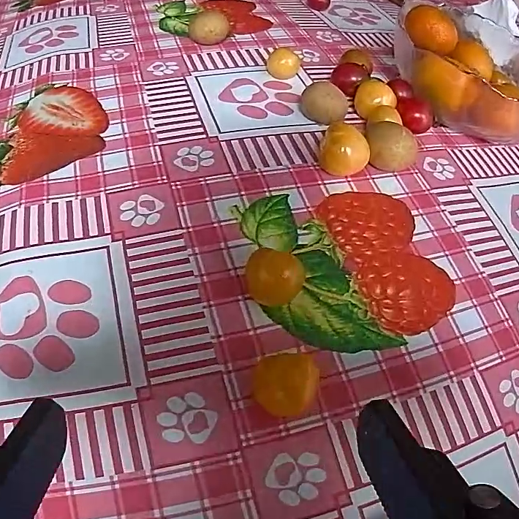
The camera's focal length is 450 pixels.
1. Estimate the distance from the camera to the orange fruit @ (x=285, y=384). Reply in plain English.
13 cm from the camera.
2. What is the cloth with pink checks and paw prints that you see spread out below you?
A tablecloth
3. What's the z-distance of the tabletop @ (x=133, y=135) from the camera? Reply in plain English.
The depth is 22 cm.
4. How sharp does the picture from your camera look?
It looks slightly soft and grainy, but the main objects are still clear.
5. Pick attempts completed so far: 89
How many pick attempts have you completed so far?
89 pick attempts
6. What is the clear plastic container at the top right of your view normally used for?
Holding fruit or other food
